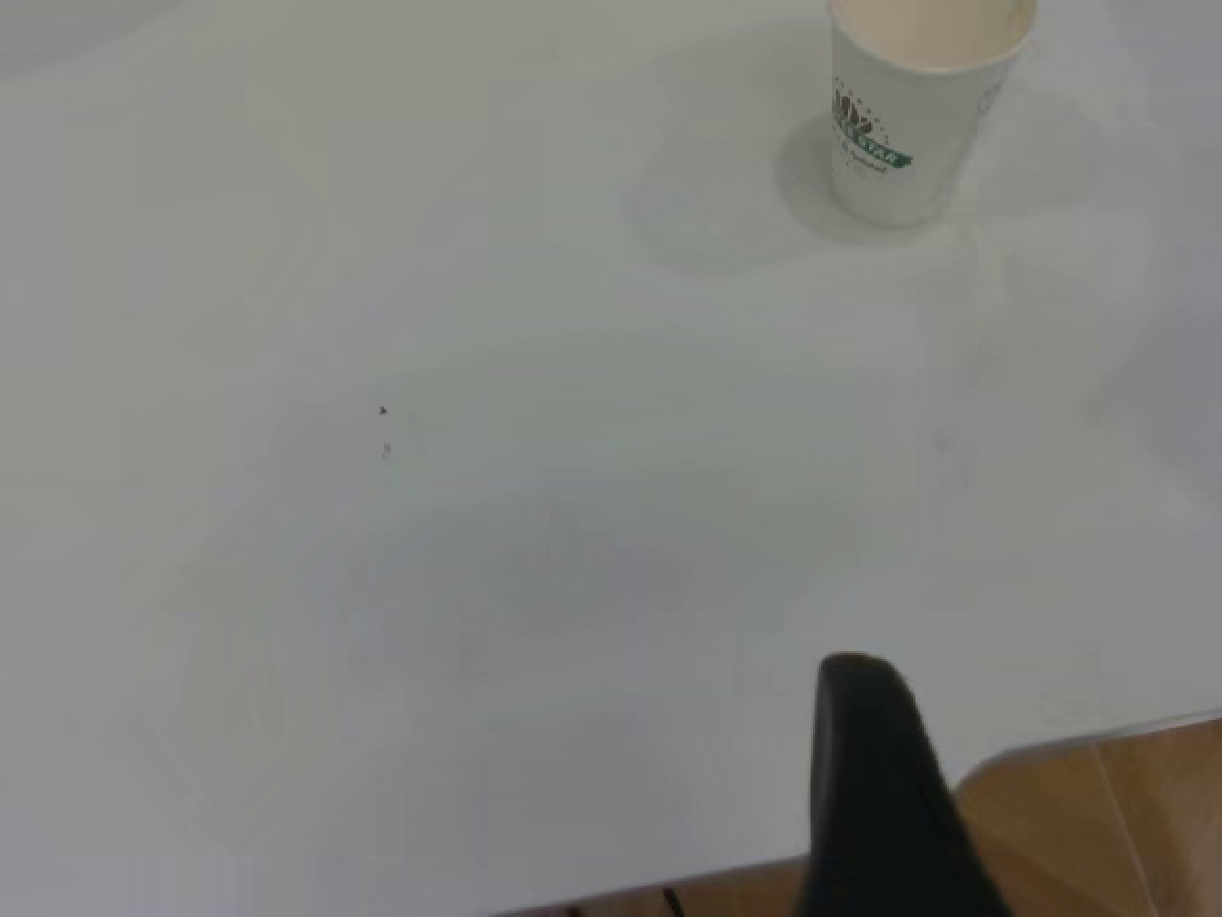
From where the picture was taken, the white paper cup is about 0.472 metres away.
